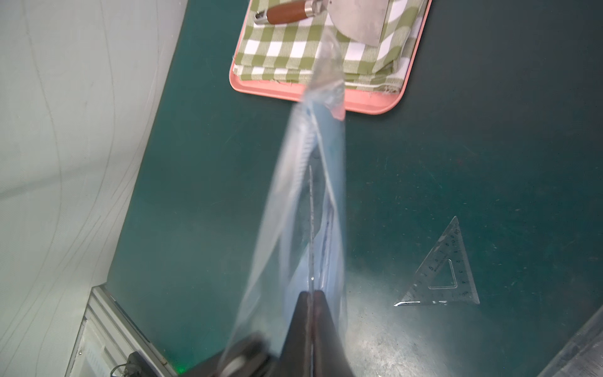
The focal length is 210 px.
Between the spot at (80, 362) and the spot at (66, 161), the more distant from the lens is the spot at (80, 362).
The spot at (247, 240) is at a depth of 35 cm.
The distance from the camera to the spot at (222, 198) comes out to 38 cm.
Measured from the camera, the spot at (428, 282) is 24 cm away.
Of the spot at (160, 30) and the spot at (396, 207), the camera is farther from the spot at (160, 30).
